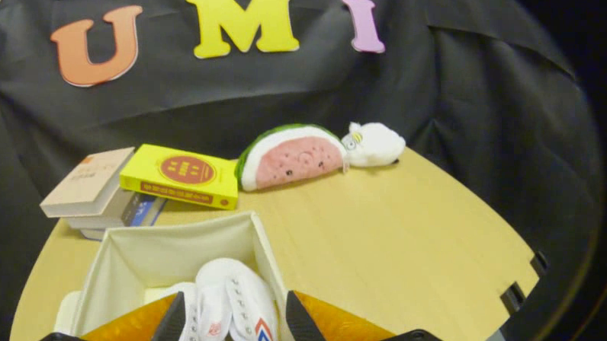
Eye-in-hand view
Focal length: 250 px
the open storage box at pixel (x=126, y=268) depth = 24.7 centimeters
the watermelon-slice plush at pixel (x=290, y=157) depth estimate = 58.2 centimeters
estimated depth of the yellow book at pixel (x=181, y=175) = 49.0 centimeters
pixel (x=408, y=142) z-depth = 115.0 centimeters
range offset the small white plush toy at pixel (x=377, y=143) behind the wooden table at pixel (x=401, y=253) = 25.3 centimeters
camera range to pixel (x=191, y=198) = 48.0 centimeters
